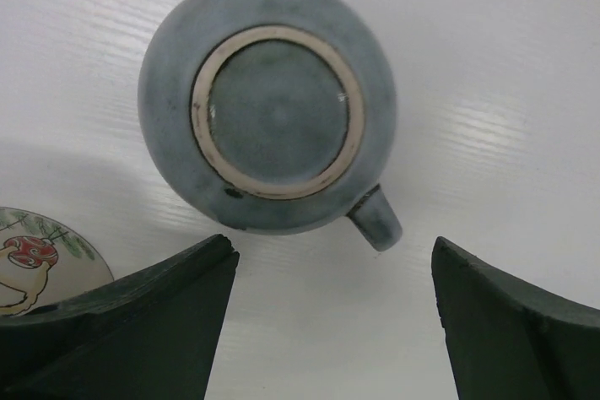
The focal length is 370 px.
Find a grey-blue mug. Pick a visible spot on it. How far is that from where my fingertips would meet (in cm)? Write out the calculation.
Where the fingertips would meet: at (330, 242), depth ≈ 14.9 cm
Grey-blue mug: at (269, 105), depth ≈ 11.4 cm
Forward = object depth - fingertip depth = 11.4 - 14.9 = -3.5 cm
Right of the fingertips ≈ -1.8 cm
Down from the fingertips ≈ -4.7 cm
Distance = √(forward² + right² + down²) = √((-3.5)² + (-1.8)² + (-4.7)²) = 6.1 cm
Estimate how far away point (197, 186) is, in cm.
11.6
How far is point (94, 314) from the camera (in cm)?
7.0
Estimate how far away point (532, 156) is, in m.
0.239
